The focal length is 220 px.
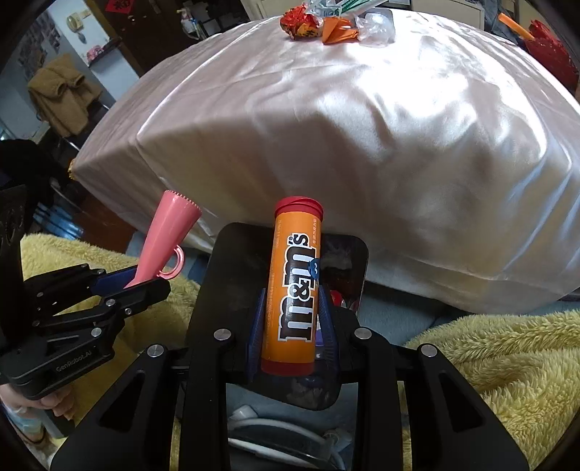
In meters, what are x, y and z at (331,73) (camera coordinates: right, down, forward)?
(0.031, -0.123, 0.131)

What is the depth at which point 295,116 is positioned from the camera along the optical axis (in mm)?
123

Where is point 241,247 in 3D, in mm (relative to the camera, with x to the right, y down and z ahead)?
(-60, 11, 275)

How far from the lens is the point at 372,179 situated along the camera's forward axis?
0.473 feet

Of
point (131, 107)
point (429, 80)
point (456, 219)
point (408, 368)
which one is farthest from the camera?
point (131, 107)

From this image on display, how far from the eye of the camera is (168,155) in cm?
19.1

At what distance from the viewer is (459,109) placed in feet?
0.29

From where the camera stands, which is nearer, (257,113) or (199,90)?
(257,113)

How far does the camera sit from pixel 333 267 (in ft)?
0.77

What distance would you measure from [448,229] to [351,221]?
0.306ft

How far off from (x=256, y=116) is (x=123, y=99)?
586mm

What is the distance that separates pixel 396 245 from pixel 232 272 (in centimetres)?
19.0

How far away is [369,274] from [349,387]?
0.788 ft

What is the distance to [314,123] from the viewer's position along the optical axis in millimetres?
122

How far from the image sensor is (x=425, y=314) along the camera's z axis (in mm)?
356

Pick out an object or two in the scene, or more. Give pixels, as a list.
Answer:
- brown coat (61, 94)

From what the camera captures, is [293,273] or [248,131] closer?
[293,273]

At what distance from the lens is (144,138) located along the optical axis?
0.595ft
